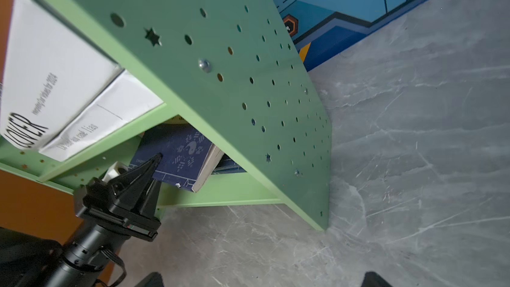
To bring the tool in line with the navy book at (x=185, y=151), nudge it left.
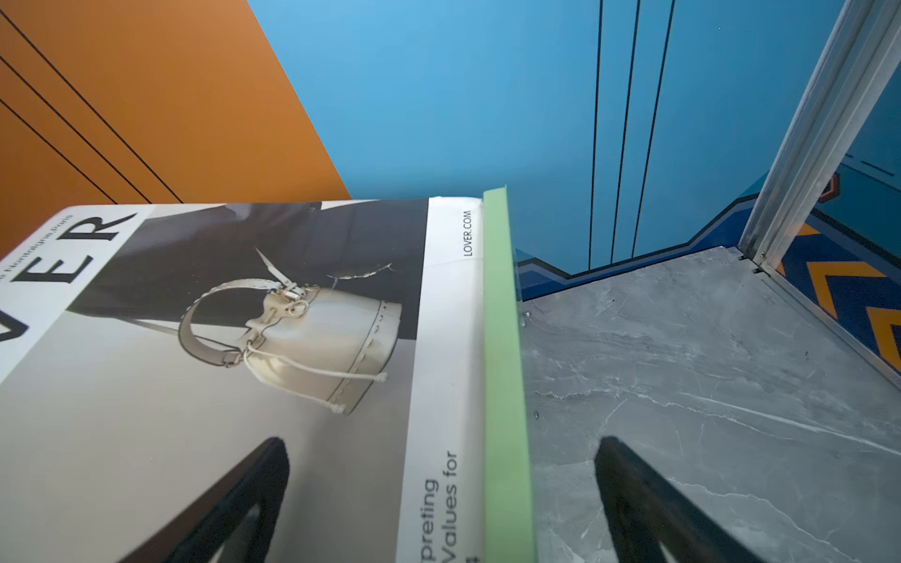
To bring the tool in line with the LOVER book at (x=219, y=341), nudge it left.
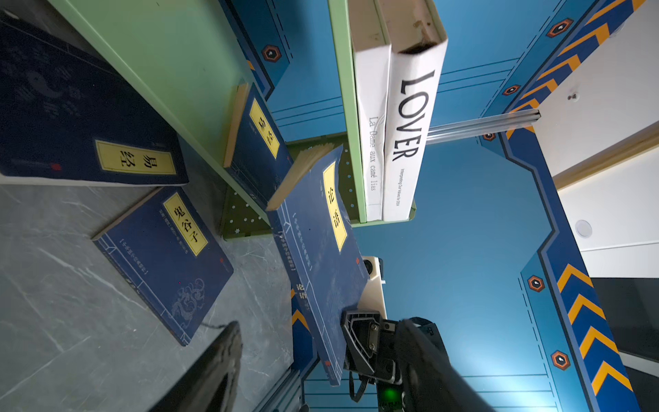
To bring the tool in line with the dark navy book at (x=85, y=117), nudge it left.
